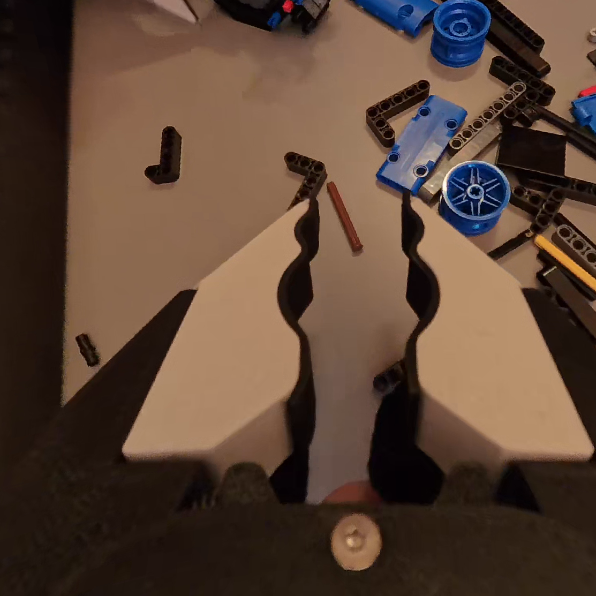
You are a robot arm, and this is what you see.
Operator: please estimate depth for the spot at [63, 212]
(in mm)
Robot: Roughly 245 mm.
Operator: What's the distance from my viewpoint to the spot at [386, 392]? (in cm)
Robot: Roughly 19.0 cm.
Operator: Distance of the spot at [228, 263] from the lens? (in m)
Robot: Roughly 0.104 m.
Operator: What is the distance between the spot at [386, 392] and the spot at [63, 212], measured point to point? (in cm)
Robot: Roughly 19.1 cm.
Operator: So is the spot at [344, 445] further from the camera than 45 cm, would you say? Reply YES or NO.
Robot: NO.
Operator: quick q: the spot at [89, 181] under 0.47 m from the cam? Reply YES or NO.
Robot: YES.
